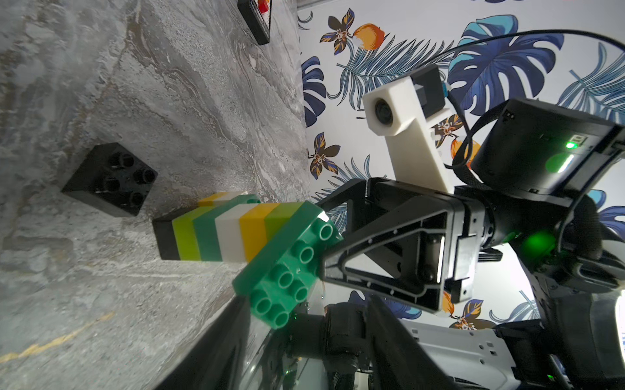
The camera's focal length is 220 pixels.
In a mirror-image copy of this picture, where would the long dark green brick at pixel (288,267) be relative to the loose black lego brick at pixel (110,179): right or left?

Left

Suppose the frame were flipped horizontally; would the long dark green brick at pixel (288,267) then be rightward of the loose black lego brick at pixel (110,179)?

No

